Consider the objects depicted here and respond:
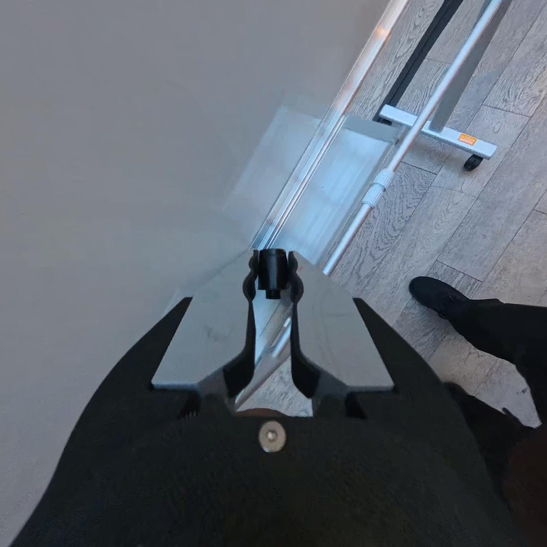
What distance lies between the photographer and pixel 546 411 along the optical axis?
0.337 meters

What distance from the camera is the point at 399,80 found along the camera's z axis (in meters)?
0.999

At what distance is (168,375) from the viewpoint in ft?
0.215

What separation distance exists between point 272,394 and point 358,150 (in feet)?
3.607

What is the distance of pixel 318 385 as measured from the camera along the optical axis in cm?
6.9

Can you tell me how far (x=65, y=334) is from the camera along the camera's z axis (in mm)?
85

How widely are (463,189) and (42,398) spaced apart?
120.5 cm

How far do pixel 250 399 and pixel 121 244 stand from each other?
115.8 centimetres

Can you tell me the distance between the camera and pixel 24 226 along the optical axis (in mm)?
62

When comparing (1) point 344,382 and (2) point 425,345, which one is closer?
(1) point 344,382

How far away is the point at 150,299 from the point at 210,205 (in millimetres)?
53

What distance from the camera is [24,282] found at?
0.068 meters

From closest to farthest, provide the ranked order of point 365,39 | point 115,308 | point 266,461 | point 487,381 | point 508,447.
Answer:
point 266,461 → point 115,308 → point 365,39 → point 508,447 → point 487,381

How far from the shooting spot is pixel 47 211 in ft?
0.213

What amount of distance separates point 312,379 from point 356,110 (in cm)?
129.7

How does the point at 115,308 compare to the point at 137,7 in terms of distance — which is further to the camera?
the point at 115,308

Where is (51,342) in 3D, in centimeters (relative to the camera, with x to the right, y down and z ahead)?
(-7.8, 2.4, 8.2)

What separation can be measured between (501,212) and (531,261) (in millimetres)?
196

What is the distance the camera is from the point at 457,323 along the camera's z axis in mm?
718

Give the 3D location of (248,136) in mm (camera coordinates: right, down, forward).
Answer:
(-12, -64, 108)

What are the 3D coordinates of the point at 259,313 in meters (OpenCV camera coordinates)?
(-0.010, 0.027, 0.160)

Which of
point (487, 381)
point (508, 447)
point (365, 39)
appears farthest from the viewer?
point (487, 381)

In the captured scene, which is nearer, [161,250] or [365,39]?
[161,250]
